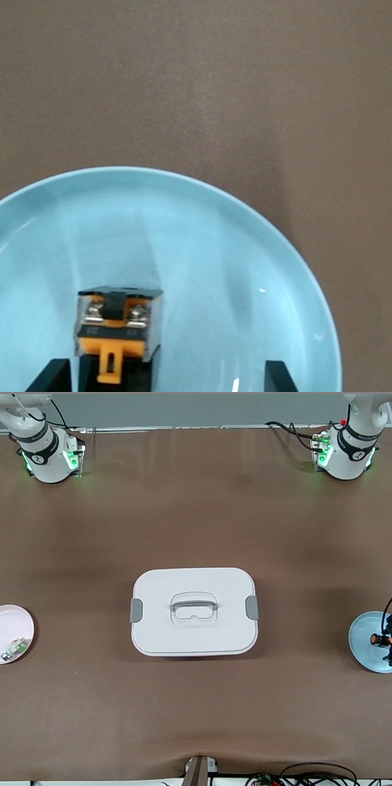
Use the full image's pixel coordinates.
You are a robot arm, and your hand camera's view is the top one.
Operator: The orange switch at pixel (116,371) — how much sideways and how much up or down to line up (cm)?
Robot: left by 1.8 centimetres, up by 1.2 centimetres
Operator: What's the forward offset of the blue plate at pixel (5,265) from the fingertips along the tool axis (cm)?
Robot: 1.5 centimetres
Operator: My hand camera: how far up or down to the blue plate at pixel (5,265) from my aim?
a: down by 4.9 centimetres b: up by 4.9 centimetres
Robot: b
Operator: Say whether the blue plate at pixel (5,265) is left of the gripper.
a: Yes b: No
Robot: a
